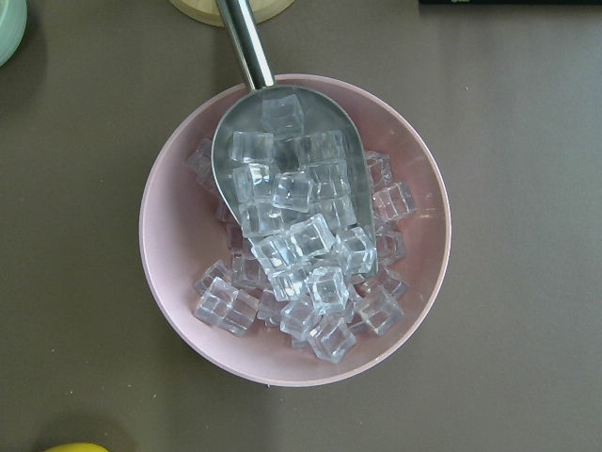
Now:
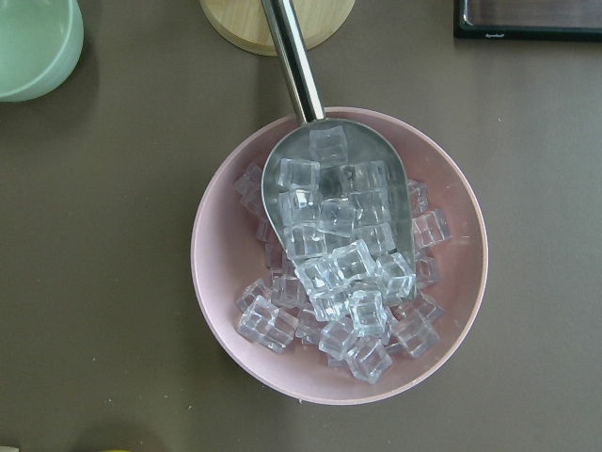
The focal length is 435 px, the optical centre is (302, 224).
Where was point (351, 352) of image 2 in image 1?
[314, 332]
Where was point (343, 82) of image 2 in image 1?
[304, 53]
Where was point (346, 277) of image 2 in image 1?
[305, 254]
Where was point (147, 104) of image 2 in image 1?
[98, 81]
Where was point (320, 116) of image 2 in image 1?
[269, 83]
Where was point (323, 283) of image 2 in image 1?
[280, 262]
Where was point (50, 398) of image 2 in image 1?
[9, 392]
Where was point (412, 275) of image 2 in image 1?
[373, 249]
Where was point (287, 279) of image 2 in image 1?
[246, 259]
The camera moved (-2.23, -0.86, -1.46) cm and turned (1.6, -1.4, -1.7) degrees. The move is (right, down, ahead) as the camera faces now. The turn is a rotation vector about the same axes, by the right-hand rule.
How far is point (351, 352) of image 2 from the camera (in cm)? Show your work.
In image 1: (314, 332)
Lens distortion: small
Corrected for the turn = (314, 332) rotated by (-1.6, 1.4, 1.7) degrees = (321, 346)
Disparity in x = 321 − 351 = -30 px
Pixels from centre = 321 − 302 = 19 px
Depth = (focal length × move right − pixels from centre × move ahead) ÷ disparity = (435 × (-2.23) − 19 × (-1.46)) ÷ (-30) = (-970.05 − (-27.74)) ÷ (-30) = -942.31 ÷ (-30) = 31.4 cm
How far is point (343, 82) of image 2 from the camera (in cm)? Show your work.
In image 1: (304, 53)
Lens distortion: small
Corrected for the turn = (304, 53) rotated by (-1.6, 1.4, 1.7) degrees = (319, 67)
Disparity in x = 319 − 343 = -24 px
Pixels from centre = 319 − 302 = 17 px
Depth = (focal length × move right − pixels from centre × move ahead) ÷ disparity = (435 × (-2.23) − 17 × (-1.46)) ÷ (-24) = (-970.05 − (-24.82)) ÷ (-24) = -945.23 ÷ (-24) = 39.4 cm
